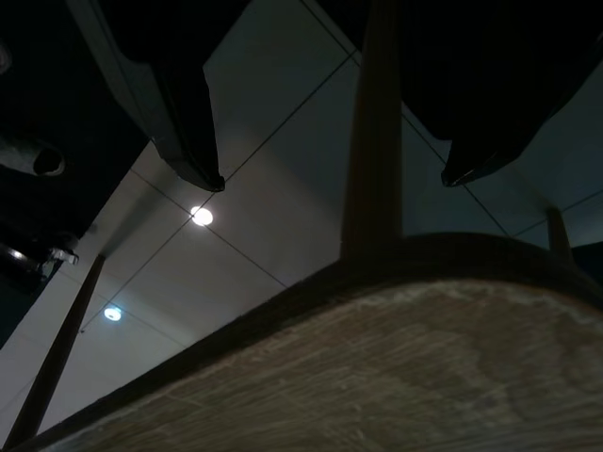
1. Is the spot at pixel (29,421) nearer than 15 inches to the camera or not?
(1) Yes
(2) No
(2)
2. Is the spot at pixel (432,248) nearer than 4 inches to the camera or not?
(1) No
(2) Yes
(2)
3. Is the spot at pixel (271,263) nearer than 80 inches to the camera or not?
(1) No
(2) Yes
(2)
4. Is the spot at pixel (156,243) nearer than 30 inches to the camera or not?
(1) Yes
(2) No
(2)
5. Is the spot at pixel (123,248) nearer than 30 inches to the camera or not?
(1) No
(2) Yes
(1)
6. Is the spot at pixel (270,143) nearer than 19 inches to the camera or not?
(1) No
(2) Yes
(1)
